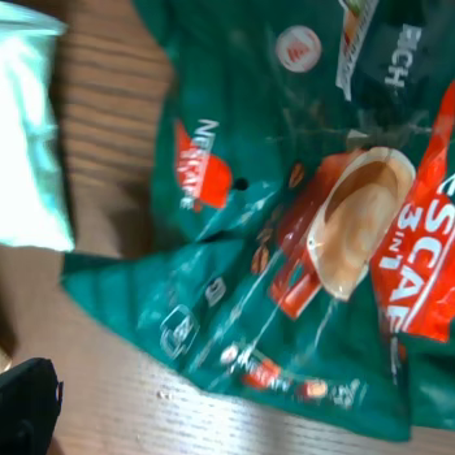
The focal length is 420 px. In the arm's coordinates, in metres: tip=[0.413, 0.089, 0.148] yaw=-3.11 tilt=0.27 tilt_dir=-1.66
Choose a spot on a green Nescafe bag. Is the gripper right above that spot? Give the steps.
Green Nescafe bag: pixel (371, 122)
Spot straight below the gripper: (257, 286)
Error right in the image: about 0.039 m
Error up in the image: about 0.063 m
Image right, in the arm's axes = (cos(yaw), sin(yaw)) = (cos(-3.11), sin(-3.11)) = (-1.000, -0.032)
Image up, in the arm's axes = (-sin(yaw), cos(yaw)) = (0.032, -1.000)
Move = error right * image right + error up * image up = 0.039 * (-1.000, -0.032) + 0.063 * (0.032, -1.000) = (-0.037, -0.064) m
Target = tip + move = (0.413, 0.089) + (-0.037, -0.064) = (0.376, 0.025) m
Length of the move = sqrt((-0.037)^2 + (-0.064)^2) = 0.074 m
Lined up (within 0.02 m)? 0.074 >= 0.02, so no
